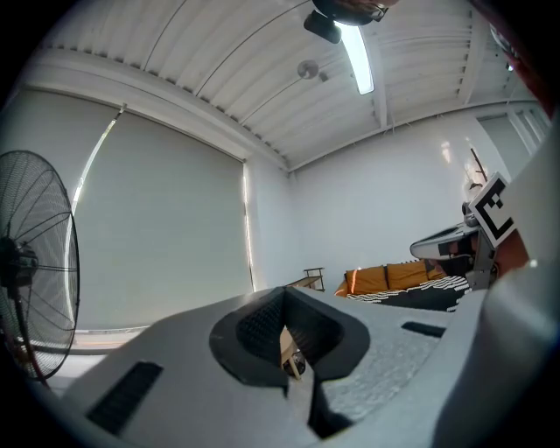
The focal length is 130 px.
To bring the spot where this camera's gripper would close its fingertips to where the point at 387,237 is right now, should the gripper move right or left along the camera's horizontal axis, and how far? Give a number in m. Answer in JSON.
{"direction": "right", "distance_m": 1.502}

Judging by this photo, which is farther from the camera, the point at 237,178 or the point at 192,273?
the point at 237,178

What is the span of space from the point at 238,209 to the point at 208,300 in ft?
3.545

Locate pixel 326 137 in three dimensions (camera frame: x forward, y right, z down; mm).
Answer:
(1964, 825, -1446)

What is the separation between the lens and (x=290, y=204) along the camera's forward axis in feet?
7.596

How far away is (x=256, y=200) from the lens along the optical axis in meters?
1.636

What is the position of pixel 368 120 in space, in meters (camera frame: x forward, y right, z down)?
(1.550, 1.444, -1.632)

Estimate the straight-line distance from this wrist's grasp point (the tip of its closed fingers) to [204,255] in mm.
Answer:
1288

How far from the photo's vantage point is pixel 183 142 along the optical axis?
1.168 m

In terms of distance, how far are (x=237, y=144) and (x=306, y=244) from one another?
1.883 m

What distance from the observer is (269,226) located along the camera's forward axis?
67.34 inches

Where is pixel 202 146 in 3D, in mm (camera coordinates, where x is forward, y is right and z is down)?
(1372, -948, -937)

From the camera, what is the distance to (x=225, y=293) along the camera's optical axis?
1189 millimetres

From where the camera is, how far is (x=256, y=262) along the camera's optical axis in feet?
4.928

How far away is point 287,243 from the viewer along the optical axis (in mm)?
1919

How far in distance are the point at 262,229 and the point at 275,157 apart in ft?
4.464

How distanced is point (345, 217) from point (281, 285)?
1.371 m

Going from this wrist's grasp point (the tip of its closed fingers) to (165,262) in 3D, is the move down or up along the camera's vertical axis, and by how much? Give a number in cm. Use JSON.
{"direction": "down", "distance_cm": 27.6}

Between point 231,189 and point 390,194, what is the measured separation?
87.55 inches

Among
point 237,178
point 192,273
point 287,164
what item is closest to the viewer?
point 192,273

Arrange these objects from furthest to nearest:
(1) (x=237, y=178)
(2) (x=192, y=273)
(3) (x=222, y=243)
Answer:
(1) (x=237, y=178)
(3) (x=222, y=243)
(2) (x=192, y=273)

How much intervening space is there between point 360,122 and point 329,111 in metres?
0.608

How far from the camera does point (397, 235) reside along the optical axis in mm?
1440

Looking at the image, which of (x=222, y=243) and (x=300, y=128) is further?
(x=300, y=128)

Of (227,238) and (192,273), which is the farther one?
(227,238)

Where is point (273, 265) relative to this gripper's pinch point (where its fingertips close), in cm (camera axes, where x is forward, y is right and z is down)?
(145.6, -7.4, 48.7)

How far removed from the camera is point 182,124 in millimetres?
1088
